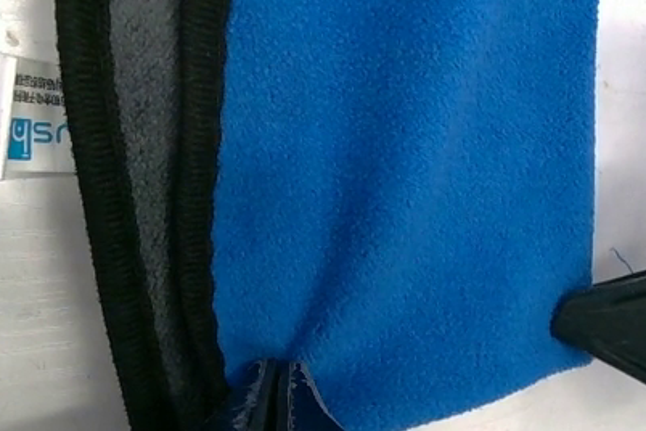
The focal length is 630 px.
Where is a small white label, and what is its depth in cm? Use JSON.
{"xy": [31, 119], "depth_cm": 12.2}
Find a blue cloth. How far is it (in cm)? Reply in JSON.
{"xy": [405, 190], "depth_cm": 15.7}
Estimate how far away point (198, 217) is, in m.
0.133
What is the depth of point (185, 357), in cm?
13.7
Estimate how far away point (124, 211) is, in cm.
12.3
